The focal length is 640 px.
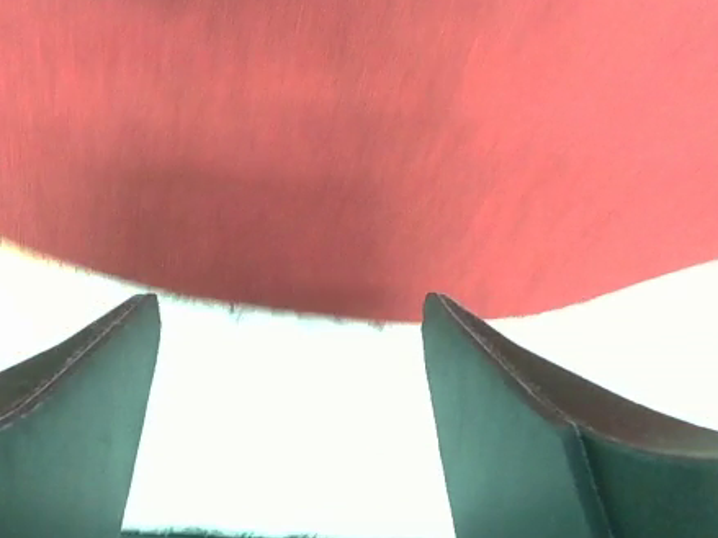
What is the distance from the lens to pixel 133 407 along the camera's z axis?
12.5cm

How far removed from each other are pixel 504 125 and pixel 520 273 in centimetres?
4.7

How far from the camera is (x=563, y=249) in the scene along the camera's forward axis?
0.20 meters

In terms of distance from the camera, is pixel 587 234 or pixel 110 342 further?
pixel 587 234

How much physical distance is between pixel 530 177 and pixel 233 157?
83 millimetres

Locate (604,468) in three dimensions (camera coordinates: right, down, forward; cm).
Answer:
(2.4, 1.9, 6.6)

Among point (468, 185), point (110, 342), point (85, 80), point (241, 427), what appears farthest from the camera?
point (241, 427)

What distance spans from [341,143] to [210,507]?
14.8 centimetres

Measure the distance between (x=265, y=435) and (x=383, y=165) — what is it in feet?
0.34

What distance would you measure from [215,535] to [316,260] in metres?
0.12

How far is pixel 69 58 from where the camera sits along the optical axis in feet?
0.52

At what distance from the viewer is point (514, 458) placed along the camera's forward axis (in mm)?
92

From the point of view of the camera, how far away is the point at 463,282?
0.20 metres

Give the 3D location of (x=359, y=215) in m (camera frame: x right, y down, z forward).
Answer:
(0.000, -0.016, 0.186)

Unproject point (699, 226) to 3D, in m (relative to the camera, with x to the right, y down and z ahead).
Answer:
(0.098, -0.013, 0.195)

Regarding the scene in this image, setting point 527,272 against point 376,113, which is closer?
point 376,113

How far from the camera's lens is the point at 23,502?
75mm

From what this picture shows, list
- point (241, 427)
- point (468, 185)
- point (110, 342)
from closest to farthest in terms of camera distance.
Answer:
point (110, 342), point (468, 185), point (241, 427)

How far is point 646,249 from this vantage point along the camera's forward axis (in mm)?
198

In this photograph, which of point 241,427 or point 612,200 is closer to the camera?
point 612,200

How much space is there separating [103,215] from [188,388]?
0.07 metres

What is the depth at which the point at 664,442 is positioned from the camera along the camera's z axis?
0.07 metres

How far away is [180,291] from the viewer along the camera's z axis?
0.637ft
